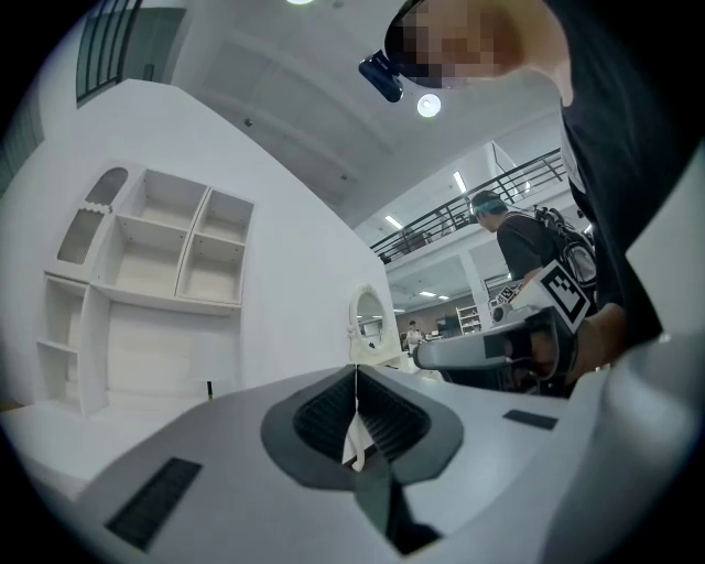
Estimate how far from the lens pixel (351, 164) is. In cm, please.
461.8 centimetres.
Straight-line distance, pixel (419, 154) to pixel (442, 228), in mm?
2641 millimetres.
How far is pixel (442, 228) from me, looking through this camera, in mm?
3787 millimetres.
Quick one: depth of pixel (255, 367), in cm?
78.0 centimetres.
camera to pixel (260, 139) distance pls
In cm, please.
337.2 centimetres.
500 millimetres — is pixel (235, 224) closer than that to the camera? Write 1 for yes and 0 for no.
0
